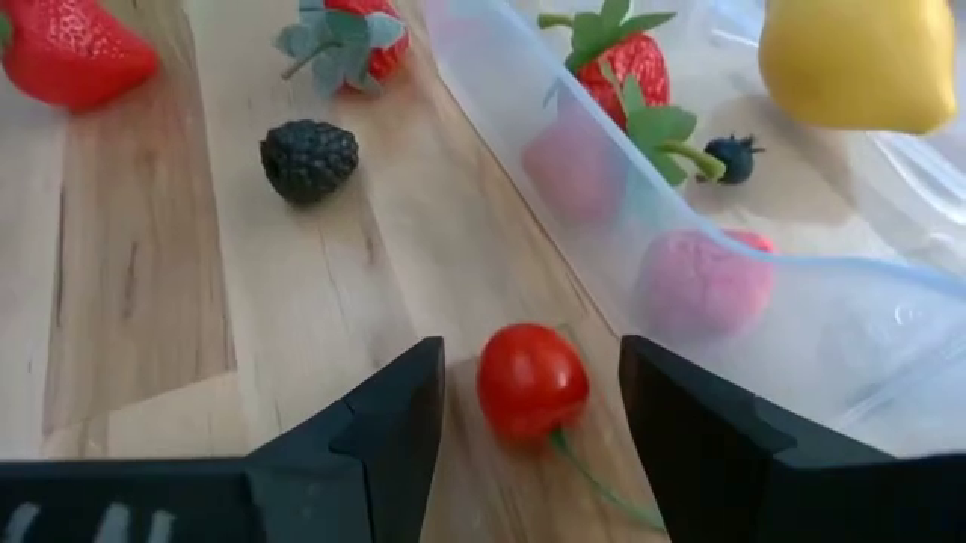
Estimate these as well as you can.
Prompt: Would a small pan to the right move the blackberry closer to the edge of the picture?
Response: yes

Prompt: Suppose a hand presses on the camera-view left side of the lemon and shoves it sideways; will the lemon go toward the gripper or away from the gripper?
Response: away from the gripper

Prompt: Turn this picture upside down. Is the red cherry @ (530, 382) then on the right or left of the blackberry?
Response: left

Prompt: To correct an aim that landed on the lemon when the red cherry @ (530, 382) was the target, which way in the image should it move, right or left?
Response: left

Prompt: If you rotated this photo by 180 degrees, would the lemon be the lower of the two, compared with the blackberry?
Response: yes

